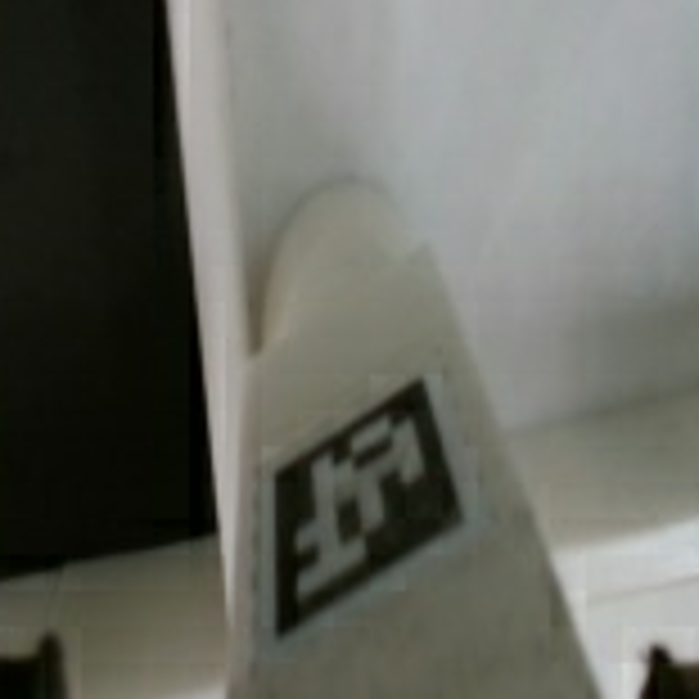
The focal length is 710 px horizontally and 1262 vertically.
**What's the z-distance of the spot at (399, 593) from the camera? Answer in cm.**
7.4

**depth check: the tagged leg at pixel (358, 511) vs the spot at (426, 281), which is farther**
spot at (426, 281)

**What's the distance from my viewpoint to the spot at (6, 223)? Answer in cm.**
13.4

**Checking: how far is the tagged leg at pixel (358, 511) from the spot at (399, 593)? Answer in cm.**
1.1

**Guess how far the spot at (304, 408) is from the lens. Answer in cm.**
10.0

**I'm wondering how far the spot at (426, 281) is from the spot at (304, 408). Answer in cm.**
2.3

